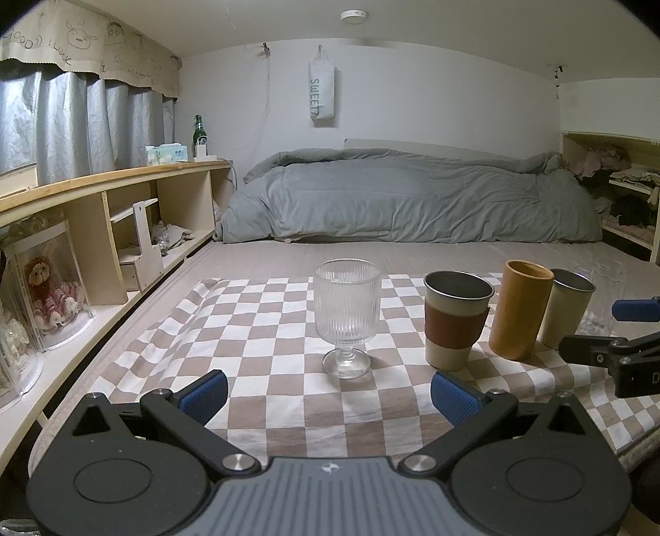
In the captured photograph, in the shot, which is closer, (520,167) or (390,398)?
(390,398)

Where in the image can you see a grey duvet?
(413, 197)

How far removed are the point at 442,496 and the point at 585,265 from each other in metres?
1.315

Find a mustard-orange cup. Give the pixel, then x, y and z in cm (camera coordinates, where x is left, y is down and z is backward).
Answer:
(521, 309), at (-24.1, 1.1, -33.3)

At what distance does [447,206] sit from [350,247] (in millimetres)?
474

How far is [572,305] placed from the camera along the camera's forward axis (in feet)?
1.083

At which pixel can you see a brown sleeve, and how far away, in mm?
(456, 322), 317 mm

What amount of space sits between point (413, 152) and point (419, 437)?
1469 millimetres

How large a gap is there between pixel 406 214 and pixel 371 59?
88.1 cm

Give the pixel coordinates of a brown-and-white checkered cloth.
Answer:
(264, 330)

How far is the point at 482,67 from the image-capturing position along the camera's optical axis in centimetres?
118.5

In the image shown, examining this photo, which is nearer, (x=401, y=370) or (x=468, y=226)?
(x=401, y=370)

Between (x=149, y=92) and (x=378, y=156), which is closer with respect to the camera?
(x=149, y=92)

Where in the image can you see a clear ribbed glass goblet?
[347, 318]

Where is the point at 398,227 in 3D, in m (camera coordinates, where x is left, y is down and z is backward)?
(-0.271, -0.285, -1.160)

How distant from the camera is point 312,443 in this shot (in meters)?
0.286

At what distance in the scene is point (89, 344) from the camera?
43.9 centimetres

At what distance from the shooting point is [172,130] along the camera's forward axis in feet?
4.138

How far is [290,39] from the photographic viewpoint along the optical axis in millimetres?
1126

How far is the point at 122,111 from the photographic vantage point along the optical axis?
0.836 m

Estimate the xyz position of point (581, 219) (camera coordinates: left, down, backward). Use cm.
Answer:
(-129.5, -41.5, -114.3)

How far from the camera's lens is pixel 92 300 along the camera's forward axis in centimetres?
56.0
